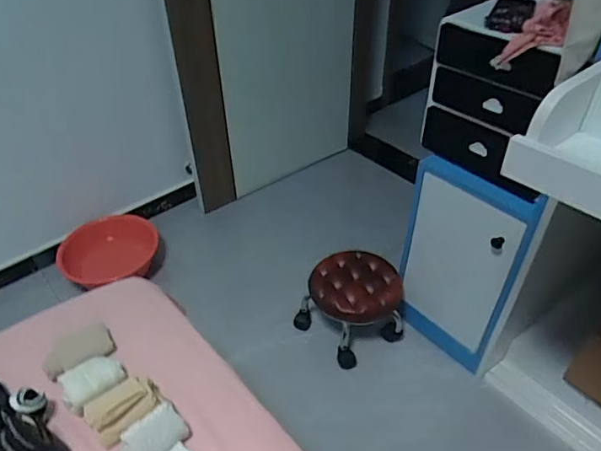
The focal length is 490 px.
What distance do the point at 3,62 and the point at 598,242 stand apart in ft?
6.328

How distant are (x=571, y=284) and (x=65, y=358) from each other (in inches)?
48.61

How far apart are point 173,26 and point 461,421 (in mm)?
1616

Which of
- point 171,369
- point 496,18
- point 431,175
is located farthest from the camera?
point 431,175

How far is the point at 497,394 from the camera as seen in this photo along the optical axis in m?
1.396

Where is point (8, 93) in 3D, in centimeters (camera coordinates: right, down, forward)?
(-109.6, -49.6, 177.3)

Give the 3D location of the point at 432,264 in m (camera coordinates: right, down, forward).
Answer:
(0.378, 0.114, 1.433)

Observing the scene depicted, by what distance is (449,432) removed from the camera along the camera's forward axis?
1350 mm

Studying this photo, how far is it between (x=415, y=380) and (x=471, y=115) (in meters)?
0.778

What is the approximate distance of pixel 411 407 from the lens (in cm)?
141.0

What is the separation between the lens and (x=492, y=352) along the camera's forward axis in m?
1.417

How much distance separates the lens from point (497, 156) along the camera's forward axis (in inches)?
44.67

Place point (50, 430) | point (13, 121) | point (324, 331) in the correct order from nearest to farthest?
point (50, 430) < point (324, 331) < point (13, 121)

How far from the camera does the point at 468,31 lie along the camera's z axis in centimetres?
108.5

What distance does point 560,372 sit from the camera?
1341mm

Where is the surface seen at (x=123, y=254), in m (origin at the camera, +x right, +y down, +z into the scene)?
(-0.680, 0.111, 1.823)

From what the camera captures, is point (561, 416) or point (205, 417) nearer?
point (205, 417)

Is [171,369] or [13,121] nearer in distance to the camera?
[171,369]

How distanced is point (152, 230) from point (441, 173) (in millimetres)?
1201

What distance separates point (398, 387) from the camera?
145.3 cm

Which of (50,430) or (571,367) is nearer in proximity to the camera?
(50,430)

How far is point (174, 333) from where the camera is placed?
2.945ft

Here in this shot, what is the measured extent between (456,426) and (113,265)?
126.1cm
